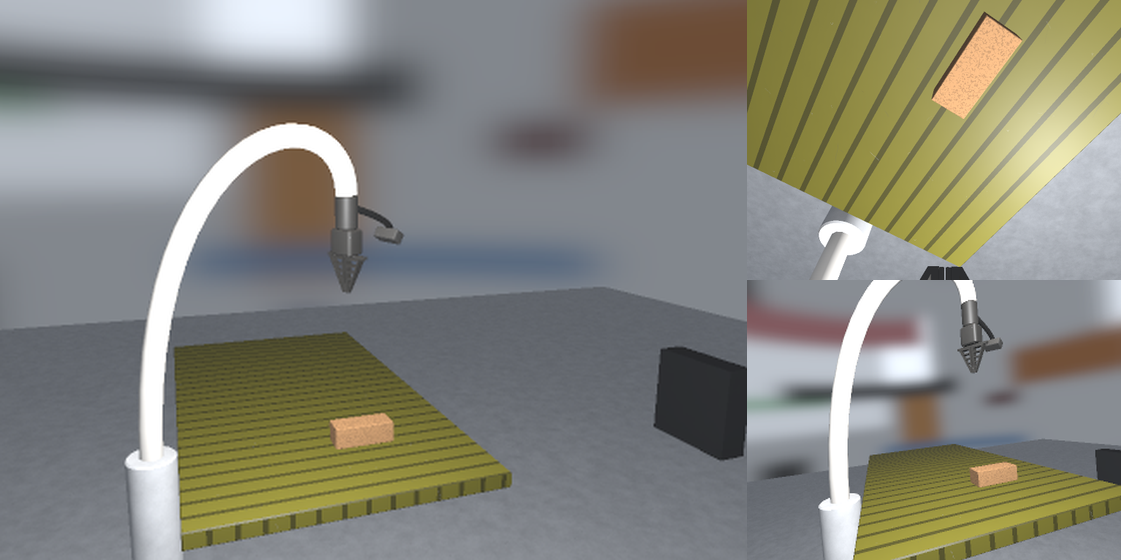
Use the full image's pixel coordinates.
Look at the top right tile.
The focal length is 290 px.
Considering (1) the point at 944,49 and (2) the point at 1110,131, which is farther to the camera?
(2) the point at 1110,131

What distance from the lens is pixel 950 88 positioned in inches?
14.35

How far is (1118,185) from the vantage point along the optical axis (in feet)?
4.35

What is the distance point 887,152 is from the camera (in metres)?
0.47

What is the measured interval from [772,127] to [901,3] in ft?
0.92

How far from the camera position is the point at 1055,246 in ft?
5.05

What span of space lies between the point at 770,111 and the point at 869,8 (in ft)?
0.73

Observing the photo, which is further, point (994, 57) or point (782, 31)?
point (782, 31)

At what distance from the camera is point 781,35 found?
392 millimetres

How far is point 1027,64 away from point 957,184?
8.51 inches

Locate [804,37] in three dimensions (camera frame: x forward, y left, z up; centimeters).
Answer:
(39.0, 17.2, 13.6)

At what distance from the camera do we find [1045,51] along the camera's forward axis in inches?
14.70

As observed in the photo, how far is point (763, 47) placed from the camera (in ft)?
1.32

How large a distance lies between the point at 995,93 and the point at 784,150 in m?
0.35

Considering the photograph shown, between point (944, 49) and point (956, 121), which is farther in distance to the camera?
point (956, 121)

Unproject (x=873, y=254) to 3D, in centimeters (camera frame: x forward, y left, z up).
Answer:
(169.1, 34.6, -66.0)

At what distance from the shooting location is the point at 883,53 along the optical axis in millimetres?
392

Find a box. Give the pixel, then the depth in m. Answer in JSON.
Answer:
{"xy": [975, 65], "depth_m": 0.349}
